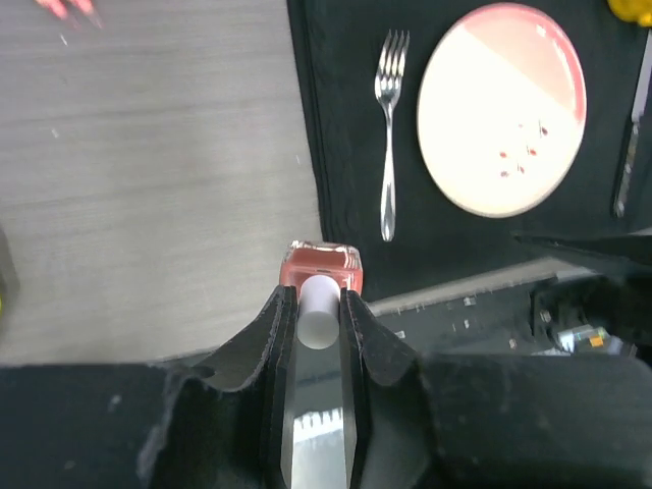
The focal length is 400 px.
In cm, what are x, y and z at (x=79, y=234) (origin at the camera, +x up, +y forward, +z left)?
(1.0, 34.4, 21.4)

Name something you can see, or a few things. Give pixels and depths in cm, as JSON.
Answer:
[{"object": "small pinkish polish bottle", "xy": [322, 270], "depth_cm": 17.3}]

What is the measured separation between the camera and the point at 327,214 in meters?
0.396

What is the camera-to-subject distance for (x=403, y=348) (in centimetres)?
8.8

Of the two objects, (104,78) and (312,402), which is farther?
(312,402)

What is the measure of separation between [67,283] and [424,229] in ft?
1.133

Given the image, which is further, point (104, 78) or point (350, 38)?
point (350, 38)

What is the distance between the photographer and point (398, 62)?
0.383 m

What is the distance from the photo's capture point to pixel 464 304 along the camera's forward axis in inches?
18.53

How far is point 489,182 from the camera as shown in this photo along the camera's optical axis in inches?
17.01

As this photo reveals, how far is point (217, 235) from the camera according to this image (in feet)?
1.235

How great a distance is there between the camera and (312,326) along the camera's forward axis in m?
0.143

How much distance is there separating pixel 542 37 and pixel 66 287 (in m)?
0.525

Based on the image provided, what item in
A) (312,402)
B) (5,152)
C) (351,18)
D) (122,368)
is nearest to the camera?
(122,368)

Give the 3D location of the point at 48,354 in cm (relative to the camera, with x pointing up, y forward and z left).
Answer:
(-9.7, 35.6, 25.1)

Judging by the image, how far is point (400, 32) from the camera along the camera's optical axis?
378 mm

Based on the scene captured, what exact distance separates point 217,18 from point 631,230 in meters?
0.543

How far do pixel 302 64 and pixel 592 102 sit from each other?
1.123ft
